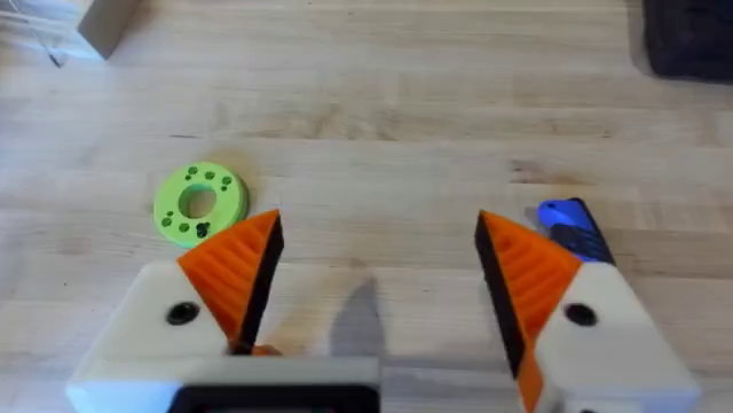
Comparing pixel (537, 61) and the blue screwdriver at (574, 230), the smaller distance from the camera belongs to the blue screwdriver at (574, 230).
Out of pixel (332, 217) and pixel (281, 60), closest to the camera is pixel (332, 217).
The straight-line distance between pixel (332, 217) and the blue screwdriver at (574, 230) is 22.8 cm.
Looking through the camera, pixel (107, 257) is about 41.9 cm away.
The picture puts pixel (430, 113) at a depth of 46.8 cm.
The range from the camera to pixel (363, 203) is 43.1 cm.
